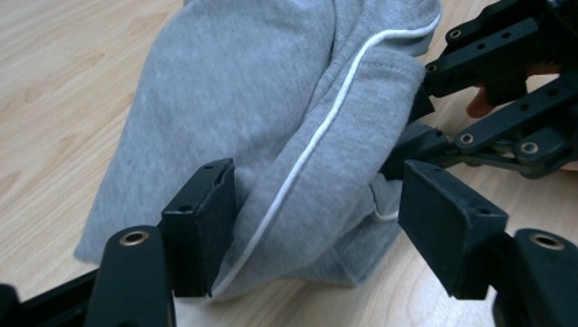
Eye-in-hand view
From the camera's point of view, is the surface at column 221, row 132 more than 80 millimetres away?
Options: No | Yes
Yes
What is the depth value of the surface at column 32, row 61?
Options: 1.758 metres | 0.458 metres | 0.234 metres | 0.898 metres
0.234 metres
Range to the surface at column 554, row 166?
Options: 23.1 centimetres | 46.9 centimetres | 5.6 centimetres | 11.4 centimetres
11.4 centimetres
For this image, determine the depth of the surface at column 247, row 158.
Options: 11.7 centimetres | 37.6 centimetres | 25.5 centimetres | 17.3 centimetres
11.7 centimetres
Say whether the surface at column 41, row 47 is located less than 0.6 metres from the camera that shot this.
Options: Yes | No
Yes
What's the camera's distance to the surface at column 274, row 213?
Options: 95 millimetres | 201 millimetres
95 millimetres
